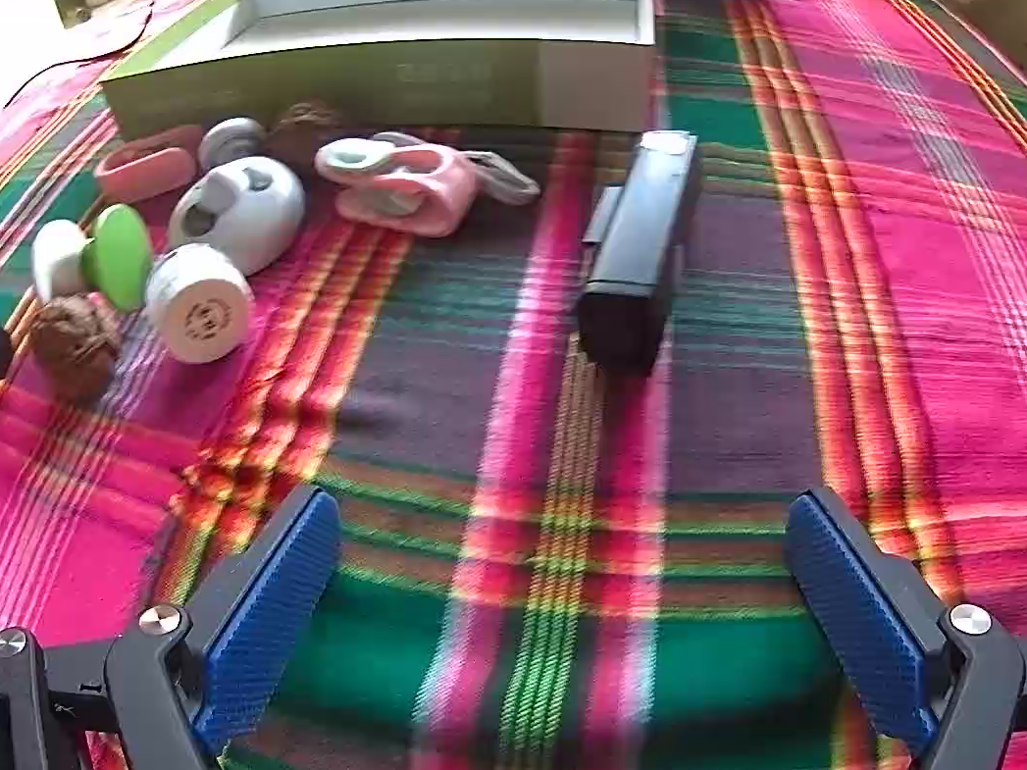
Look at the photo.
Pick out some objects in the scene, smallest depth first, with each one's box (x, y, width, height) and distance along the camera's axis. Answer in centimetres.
1. white cylindrical bottle: [145, 243, 108, 120], 13.1 cm
2. black rectangular device: [576, 130, 124, 245], 13.6 cm
3. white computer mouse: [167, 156, 138, 121], 16.0 cm
4. pink plastic clip: [95, 125, 108, 78], 18.5 cm

